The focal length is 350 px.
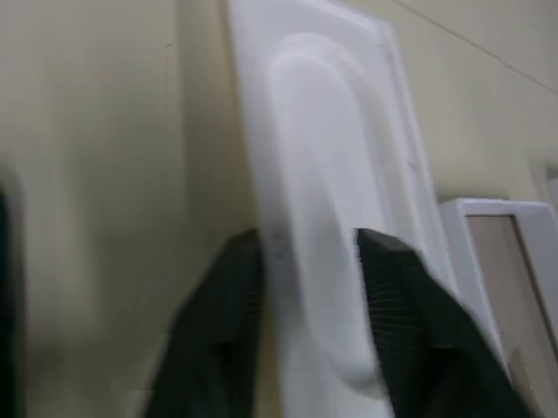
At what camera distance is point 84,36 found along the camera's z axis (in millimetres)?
97

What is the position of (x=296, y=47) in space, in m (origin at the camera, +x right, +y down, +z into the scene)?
(0.007, -0.068, 0.143)

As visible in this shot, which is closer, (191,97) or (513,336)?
(191,97)

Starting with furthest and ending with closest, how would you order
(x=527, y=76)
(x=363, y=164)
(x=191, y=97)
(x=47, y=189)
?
(x=527, y=76) > (x=363, y=164) > (x=191, y=97) > (x=47, y=189)

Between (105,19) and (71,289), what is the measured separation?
79mm

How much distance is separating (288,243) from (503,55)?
0.270 meters

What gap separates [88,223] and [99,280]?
15mm

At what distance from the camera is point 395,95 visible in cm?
16.0

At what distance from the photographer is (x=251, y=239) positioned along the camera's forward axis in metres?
0.096

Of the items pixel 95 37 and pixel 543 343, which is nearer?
pixel 95 37

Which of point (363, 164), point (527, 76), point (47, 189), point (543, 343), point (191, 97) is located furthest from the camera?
point (527, 76)

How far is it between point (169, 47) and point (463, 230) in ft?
0.479

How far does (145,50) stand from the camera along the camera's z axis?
0.348 ft

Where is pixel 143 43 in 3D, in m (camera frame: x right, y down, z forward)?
(-0.043, -0.052, 0.106)

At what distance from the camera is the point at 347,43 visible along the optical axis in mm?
158

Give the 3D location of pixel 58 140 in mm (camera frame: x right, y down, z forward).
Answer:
(-57, -18, 87)

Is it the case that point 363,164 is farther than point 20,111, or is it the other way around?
point 363,164

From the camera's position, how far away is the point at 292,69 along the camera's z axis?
14.2 centimetres

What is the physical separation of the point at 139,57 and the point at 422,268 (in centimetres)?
10.0

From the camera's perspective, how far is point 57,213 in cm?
8.3

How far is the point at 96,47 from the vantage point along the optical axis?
9.8 centimetres

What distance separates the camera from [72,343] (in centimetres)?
7.9

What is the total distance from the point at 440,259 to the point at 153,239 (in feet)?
0.442
